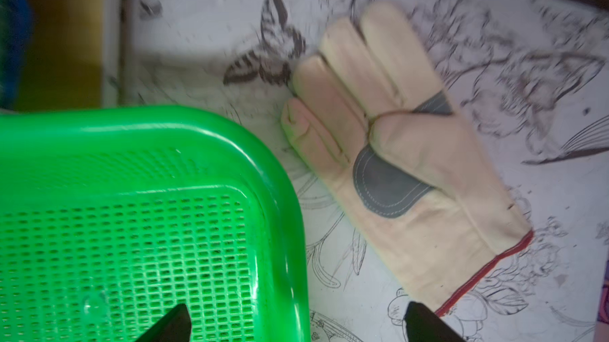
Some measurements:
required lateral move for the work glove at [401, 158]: right
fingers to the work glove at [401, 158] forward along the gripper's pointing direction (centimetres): 12.7
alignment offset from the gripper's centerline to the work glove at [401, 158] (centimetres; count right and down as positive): 8.8, -2.1
